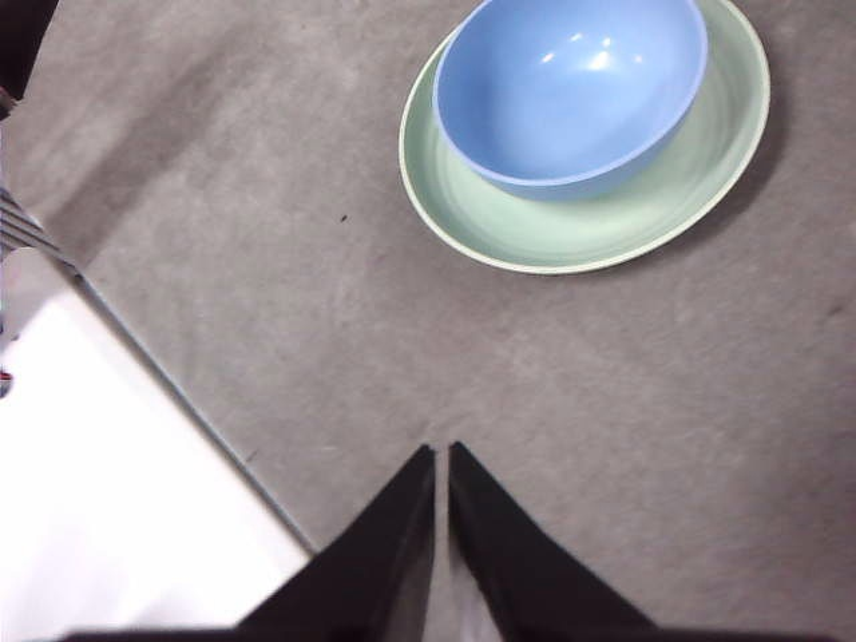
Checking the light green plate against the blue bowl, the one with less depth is the light green plate.
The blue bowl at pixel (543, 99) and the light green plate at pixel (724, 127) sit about 104 mm from each other.
